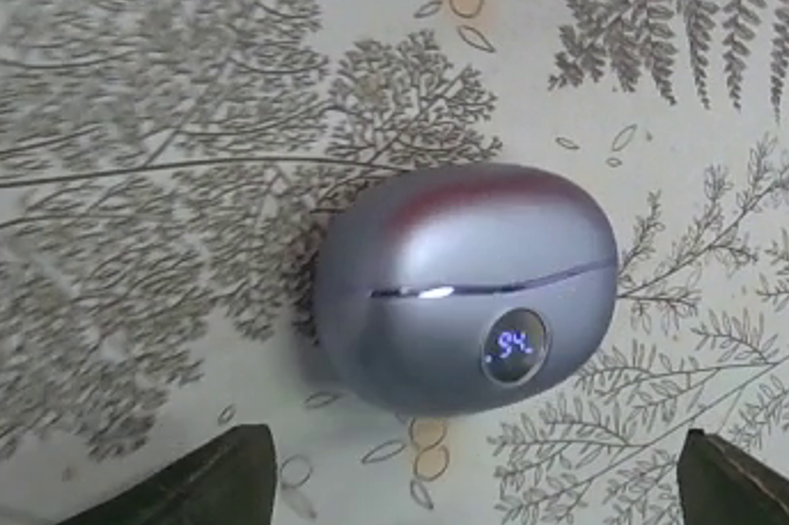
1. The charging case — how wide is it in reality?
About 59 mm
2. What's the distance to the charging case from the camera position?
About 156 mm
